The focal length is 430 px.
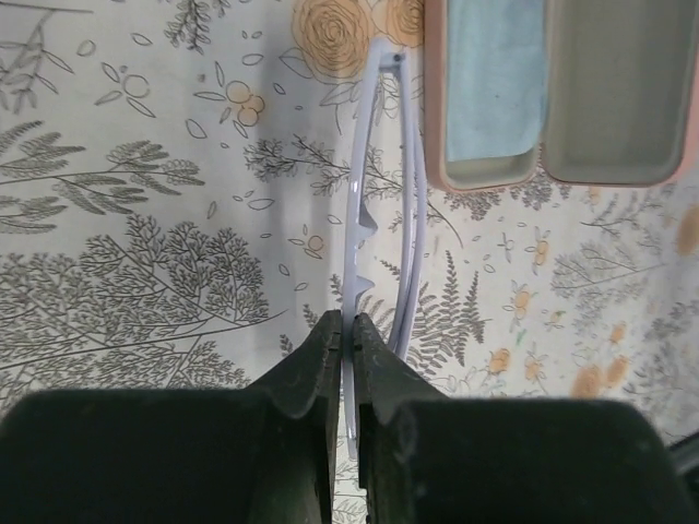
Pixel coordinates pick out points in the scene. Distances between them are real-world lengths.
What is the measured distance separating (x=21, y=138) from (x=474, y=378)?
0.259m

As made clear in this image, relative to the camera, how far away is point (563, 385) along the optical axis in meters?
0.328

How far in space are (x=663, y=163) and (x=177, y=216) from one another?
214mm

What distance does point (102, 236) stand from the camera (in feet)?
0.515

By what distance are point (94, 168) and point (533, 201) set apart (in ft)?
0.774

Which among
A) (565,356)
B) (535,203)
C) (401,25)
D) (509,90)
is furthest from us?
(565,356)

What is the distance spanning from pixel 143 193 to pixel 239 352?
0.079 m

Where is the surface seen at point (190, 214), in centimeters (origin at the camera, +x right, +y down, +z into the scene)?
(-6.4, -2.1, 17.1)

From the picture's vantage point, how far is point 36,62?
5.41 inches

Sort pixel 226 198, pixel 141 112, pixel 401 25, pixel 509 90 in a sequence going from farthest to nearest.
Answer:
1. pixel 509 90
2. pixel 401 25
3. pixel 226 198
4. pixel 141 112

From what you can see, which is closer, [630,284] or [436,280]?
[436,280]

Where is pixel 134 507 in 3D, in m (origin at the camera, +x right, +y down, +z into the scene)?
(-0.015, 0.016, 0.029)

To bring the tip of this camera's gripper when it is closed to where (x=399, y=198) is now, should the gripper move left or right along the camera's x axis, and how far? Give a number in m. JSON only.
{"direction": "right", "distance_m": 0.026}

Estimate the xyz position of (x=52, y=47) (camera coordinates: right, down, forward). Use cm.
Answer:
(-9.8, -7.2, 13.9)

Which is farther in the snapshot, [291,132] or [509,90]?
[509,90]

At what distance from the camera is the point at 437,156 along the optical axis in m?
0.213

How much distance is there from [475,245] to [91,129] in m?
0.197

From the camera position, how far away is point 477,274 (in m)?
0.256

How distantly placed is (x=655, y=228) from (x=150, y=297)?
0.375 metres

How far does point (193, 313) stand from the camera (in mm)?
180

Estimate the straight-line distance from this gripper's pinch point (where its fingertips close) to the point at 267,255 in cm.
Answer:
5.9

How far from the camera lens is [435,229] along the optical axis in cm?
23.2

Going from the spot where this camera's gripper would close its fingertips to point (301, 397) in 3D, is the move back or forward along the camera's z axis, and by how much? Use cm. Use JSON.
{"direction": "back", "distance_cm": 7.4}

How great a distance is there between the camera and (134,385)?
0.174m

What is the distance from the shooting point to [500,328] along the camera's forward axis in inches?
10.90

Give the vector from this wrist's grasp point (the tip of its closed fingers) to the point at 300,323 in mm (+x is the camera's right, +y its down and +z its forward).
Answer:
(-22, 8, 56)

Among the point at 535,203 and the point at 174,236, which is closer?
the point at 174,236
